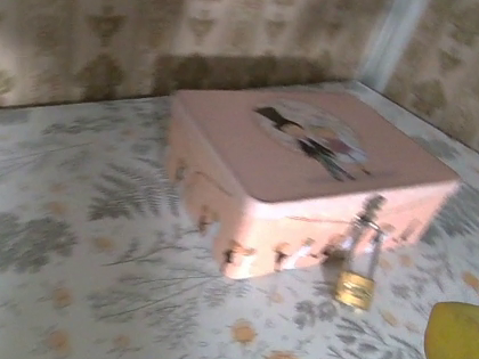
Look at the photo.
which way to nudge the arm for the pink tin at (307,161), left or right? Right
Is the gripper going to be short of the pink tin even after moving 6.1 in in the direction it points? Yes
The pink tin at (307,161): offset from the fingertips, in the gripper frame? Right: 3.7 in, then down: 3.6 in, then forward: 11.1 in
